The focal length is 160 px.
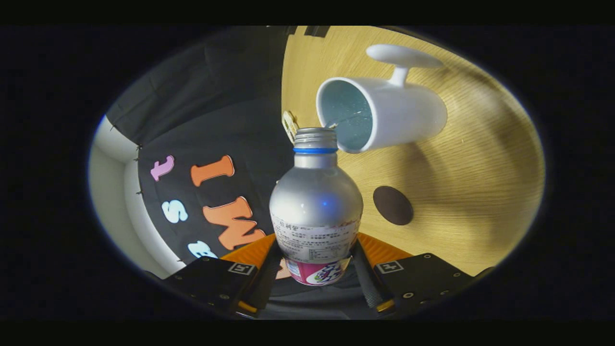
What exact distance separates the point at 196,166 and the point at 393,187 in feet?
2.47

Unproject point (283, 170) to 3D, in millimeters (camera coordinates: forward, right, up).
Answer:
(688, -117, 44)

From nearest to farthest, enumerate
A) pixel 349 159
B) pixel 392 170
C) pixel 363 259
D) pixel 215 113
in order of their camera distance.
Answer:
pixel 363 259 < pixel 392 170 < pixel 349 159 < pixel 215 113

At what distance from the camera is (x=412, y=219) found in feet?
0.54

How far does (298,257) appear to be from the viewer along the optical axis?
3.87 inches

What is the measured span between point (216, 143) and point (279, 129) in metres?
0.30

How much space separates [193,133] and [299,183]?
30.56 inches

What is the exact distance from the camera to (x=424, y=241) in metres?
0.15

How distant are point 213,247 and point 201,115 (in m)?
0.75

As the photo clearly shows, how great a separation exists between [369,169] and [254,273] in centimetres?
20.1

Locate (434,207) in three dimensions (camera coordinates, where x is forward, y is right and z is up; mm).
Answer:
(124, 130, -34)

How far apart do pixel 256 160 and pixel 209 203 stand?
0.32 meters

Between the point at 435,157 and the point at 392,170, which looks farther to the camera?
the point at 392,170

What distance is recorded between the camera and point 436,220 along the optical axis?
12.4 cm

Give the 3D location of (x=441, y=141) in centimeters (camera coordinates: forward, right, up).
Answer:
(9.3, 11.0, 3.6)

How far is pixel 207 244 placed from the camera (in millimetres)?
603

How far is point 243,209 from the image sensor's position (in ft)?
2.13

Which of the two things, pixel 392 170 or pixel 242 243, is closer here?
pixel 392 170

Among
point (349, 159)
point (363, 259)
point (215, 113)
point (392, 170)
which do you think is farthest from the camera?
point (215, 113)

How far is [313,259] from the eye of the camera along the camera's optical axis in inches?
3.79

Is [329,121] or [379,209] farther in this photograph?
[379,209]

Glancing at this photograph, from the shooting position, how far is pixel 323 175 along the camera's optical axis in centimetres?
9.3

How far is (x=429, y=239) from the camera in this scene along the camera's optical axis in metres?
0.14
